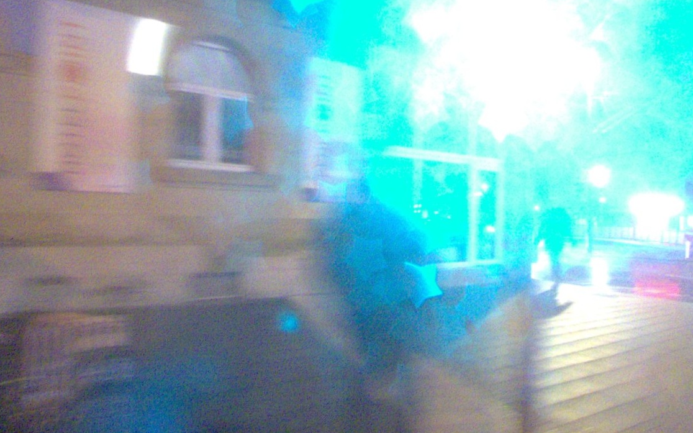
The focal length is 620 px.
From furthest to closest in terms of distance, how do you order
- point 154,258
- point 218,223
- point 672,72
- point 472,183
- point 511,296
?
point 672,72 > point 472,183 > point 511,296 > point 218,223 > point 154,258

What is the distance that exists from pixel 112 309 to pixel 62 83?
8.83 feet

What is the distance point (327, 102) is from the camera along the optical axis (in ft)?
32.5

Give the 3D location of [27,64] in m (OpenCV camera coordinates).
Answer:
(-3.70, -1.69, 7.10)

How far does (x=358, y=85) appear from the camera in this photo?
1030 centimetres

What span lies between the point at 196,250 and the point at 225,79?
2.45 m

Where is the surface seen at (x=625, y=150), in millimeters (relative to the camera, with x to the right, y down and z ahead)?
(30587, -7012, 67687)

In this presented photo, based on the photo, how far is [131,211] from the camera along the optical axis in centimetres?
791

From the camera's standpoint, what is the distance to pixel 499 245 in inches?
520

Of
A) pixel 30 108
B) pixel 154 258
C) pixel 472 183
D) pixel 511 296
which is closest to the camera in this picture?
pixel 30 108

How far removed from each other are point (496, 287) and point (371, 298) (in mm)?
3241

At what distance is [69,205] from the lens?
7.44 m

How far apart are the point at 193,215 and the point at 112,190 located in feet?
3.73

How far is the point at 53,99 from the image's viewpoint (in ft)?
23.9

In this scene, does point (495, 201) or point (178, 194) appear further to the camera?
point (495, 201)

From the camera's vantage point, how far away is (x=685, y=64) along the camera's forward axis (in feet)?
219

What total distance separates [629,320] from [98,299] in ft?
23.7

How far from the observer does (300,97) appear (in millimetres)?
9558

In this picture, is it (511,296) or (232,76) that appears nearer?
(232,76)

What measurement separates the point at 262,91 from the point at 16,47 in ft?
10.8

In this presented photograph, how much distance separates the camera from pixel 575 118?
76454 mm

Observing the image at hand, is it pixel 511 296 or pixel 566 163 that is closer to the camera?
pixel 511 296

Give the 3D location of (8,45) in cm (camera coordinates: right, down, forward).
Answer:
(-382, -185, 694)
